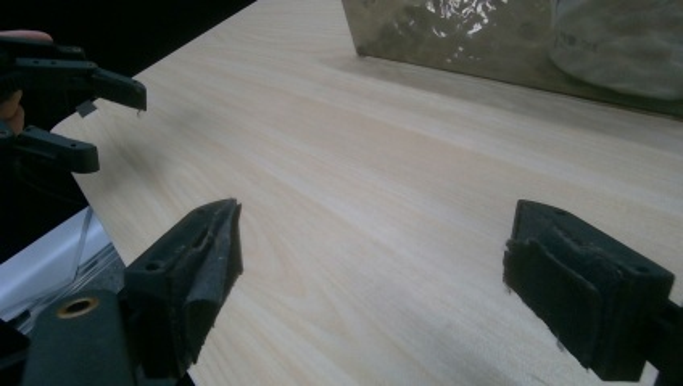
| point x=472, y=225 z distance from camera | 176 millimeters |
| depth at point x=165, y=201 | 270 millimeters |
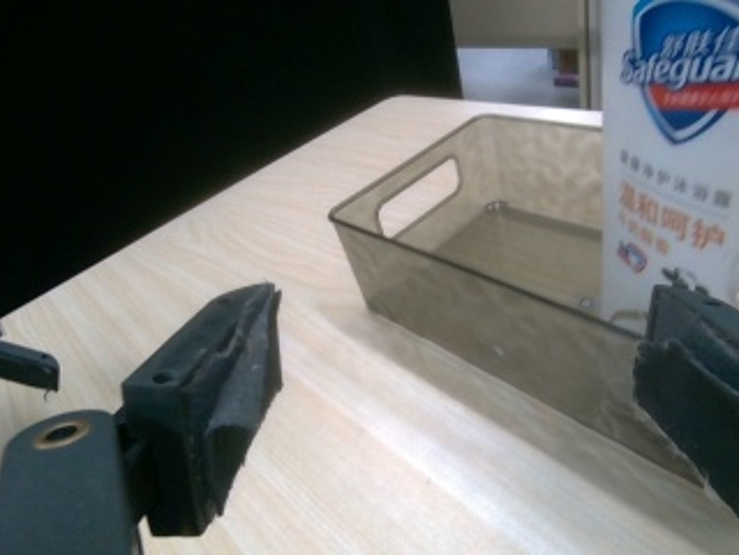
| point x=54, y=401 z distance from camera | 375 millimeters |
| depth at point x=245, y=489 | 266 millimeters |
